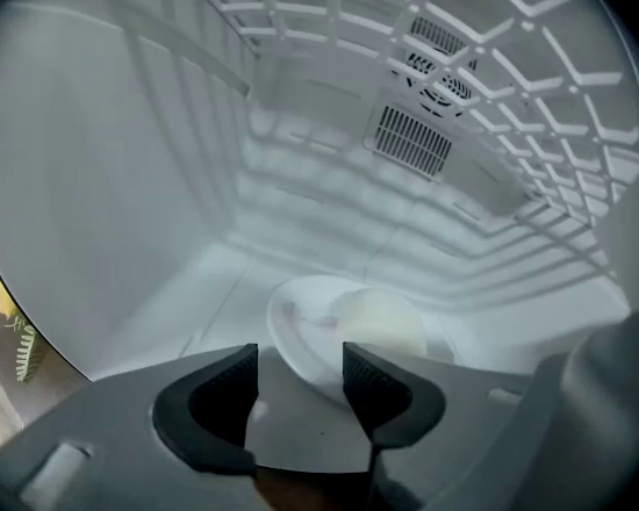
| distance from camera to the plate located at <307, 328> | 13 centimetres |
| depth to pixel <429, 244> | 22 centimetres |
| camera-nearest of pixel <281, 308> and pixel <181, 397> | Pixel <181, 397> |
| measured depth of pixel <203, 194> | 13 centimetres |
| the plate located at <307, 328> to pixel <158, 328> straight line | 11 centimetres |
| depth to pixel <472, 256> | 22 centimetres |
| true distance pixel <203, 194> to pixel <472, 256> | 34 centimetres |
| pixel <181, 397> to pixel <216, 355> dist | 4 centimetres |
